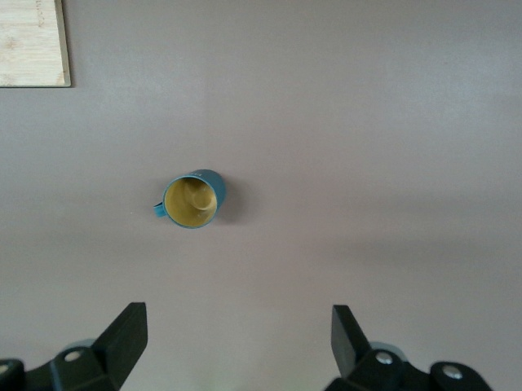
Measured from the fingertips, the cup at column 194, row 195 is 16.5 inches away.
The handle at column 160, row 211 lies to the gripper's left.
